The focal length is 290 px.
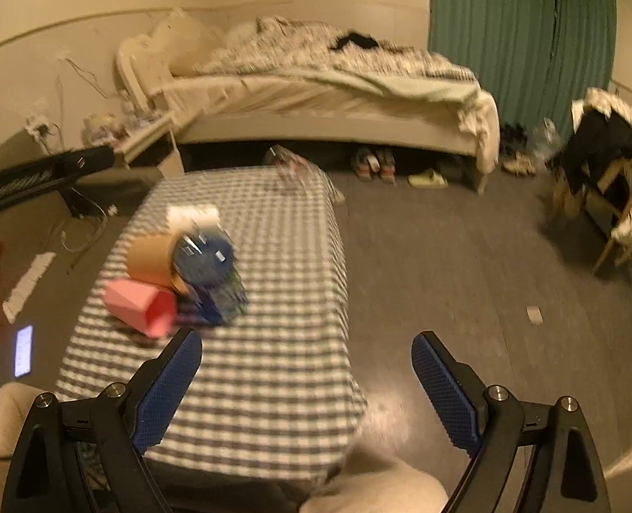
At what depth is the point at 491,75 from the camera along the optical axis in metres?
2.172

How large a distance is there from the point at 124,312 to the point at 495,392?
0.378m

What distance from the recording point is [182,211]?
410mm

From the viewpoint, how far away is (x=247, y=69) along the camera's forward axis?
125.5 cm

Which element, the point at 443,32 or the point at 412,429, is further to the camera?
the point at 443,32

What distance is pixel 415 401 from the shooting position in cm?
73.9

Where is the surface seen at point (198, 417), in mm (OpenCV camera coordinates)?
(-127, 176, 258)

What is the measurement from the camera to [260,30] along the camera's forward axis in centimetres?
149.3

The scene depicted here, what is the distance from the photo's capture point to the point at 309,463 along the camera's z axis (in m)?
0.230

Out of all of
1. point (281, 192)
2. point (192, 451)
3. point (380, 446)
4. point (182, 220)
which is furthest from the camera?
point (380, 446)

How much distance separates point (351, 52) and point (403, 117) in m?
0.588

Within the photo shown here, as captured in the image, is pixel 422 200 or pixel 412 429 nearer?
pixel 412 429

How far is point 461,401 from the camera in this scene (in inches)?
2.75

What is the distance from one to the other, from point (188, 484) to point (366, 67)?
5.787 feet

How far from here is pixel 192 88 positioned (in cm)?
125.8

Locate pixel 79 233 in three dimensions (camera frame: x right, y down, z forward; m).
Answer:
(-0.860, -0.082, 0.781)

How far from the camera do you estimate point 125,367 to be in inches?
11.32

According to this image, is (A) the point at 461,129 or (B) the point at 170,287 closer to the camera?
(B) the point at 170,287

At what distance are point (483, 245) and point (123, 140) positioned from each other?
1732mm

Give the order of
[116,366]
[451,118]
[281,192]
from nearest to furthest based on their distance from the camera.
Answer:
1. [116,366]
2. [281,192]
3. [451,118]

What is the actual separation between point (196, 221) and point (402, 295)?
81.4 cm

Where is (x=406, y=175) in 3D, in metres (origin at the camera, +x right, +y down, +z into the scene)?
(0.553, -0.490, 1.634)

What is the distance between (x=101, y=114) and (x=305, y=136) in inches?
44.01
